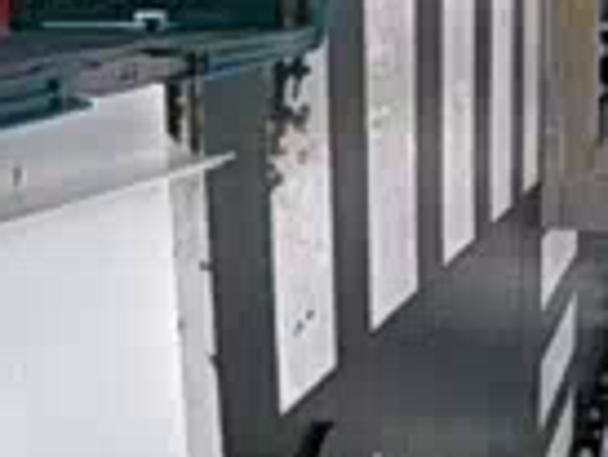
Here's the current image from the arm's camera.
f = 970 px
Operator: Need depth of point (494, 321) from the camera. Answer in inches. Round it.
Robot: 207
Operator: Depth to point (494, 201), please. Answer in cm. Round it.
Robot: 508
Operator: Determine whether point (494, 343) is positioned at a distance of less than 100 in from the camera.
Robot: No
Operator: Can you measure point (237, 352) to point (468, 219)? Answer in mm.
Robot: 2334
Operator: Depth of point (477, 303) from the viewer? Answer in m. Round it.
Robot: 4.77
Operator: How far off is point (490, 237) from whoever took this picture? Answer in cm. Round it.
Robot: 498
